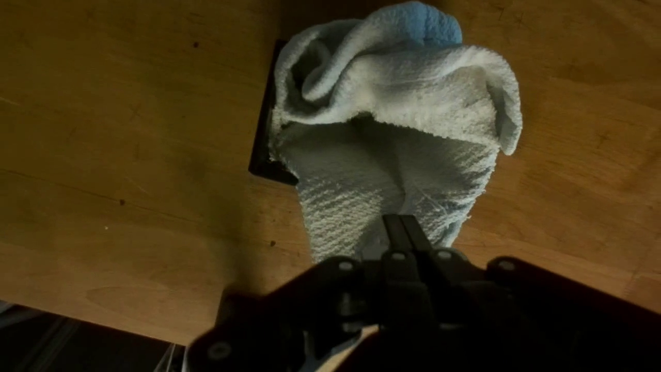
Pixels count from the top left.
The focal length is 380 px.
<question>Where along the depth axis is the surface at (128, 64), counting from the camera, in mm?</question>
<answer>338mm</answer>
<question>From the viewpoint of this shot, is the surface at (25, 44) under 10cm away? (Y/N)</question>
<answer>N</answer>
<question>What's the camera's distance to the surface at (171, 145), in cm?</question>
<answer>36cm</answer>
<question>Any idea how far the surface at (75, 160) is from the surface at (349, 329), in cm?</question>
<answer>36cm</answer>
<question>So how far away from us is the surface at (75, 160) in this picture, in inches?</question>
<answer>14in</answer>
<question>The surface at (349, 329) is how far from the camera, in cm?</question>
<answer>12cm</answer>
